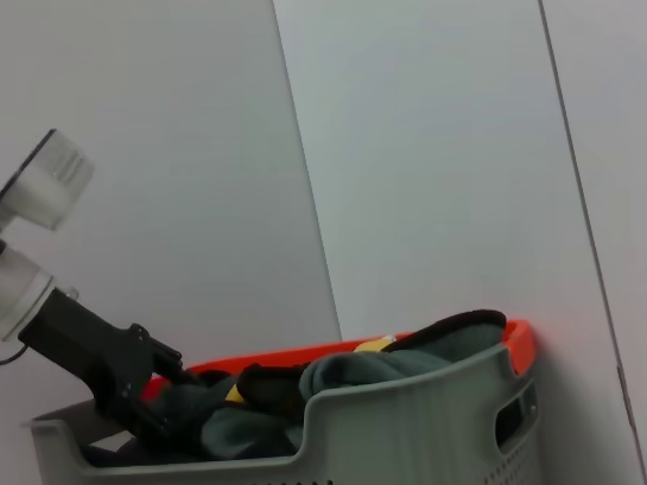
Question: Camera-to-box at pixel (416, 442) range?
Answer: Looks like 40 cm.

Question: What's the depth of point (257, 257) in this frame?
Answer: About 80 cm from the camera.

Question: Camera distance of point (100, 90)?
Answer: Estimated at 72 cm.

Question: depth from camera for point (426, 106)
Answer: Maybe 66 cm.

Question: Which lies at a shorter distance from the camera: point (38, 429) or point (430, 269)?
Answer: Point (38, 429), by the look of it.

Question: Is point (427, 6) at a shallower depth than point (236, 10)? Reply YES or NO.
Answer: YES

